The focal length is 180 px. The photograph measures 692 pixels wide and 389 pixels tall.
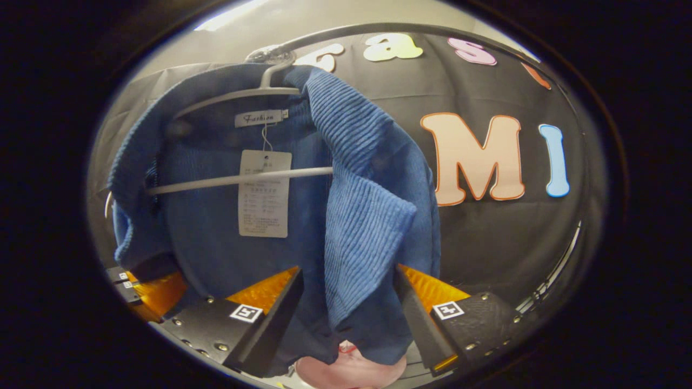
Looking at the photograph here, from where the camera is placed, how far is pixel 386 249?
0.092m

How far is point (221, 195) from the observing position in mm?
123

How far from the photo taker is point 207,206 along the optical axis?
115mm

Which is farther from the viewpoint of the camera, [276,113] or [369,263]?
[276,113]

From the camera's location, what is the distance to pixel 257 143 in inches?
5.34

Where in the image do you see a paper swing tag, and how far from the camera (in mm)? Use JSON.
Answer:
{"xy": [264, 194], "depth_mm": 140}

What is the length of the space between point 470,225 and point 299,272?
1.687ft

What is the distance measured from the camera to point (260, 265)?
0.144m

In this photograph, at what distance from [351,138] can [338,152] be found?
1.7 centimetres

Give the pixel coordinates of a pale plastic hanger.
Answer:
[238,178]

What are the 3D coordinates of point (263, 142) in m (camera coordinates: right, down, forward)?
(-0.077, -0.058, 0.138)

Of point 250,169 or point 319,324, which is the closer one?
point 250,169

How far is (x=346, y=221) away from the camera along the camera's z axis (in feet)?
0.375

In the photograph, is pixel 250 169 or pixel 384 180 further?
pixel 384 180

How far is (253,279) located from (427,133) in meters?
0.533

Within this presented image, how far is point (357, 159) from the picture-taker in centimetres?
10.3

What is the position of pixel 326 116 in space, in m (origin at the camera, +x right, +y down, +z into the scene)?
(-0.014, -0.061, 0.100)

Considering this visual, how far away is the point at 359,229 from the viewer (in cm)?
10.6

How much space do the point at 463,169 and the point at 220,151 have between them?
1.731 ft
